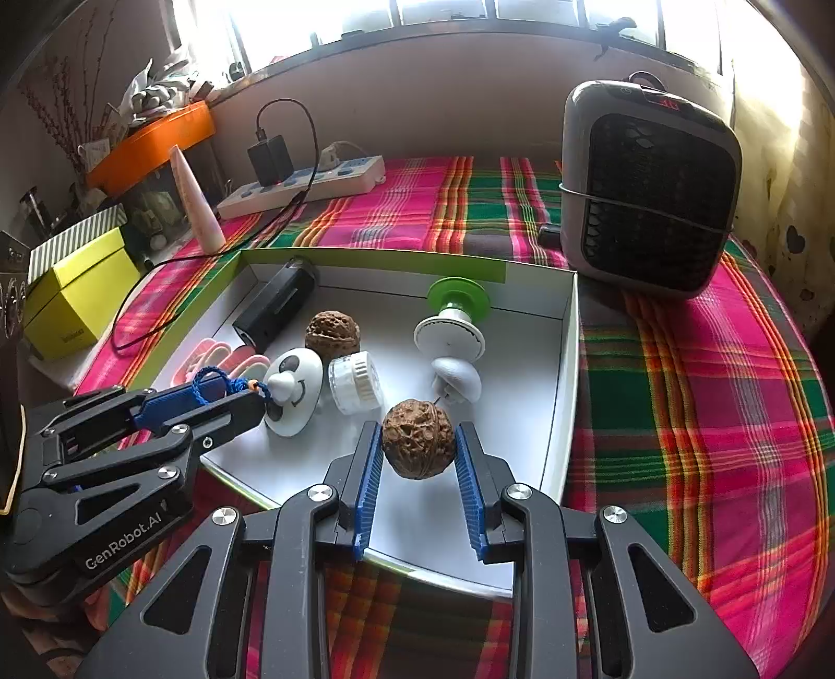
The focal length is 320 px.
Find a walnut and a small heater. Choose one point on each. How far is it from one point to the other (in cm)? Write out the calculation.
Walnut: pixel (418, 442), depth ≈ 10.7 cm
Small heater: pixel (651, 163), depth ≈ 11.2 cm
Gap across the image ≈ 17.7 cm
Depth gap = 11.2 - 10.7 = 0.5 cm
Straight-line distance = √(gap across the image² + depth gap²) = √(17.7² + 0.5²) = 17.7 cm
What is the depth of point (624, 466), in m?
0.11
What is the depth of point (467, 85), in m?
0.34
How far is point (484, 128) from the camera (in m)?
0.38
